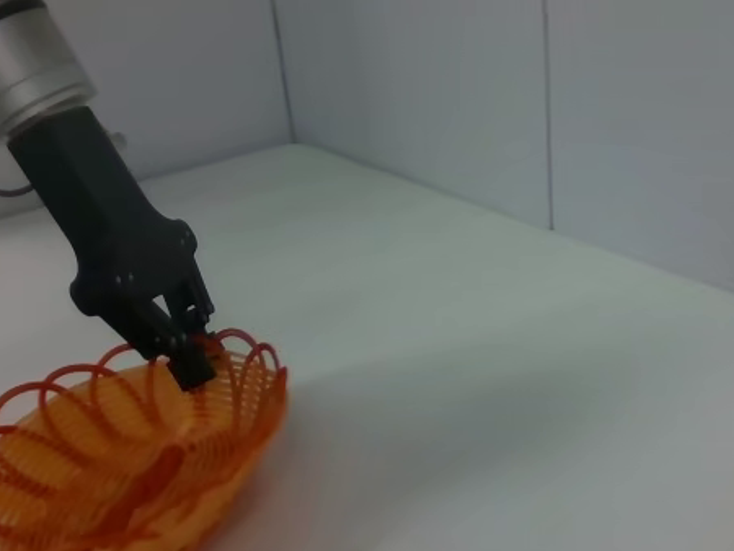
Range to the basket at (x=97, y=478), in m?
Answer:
0.465
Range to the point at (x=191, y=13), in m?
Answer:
0.932
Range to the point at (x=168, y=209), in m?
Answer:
0.873
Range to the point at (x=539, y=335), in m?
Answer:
0.571
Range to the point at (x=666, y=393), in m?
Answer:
0.496
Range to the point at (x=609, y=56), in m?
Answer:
0.606
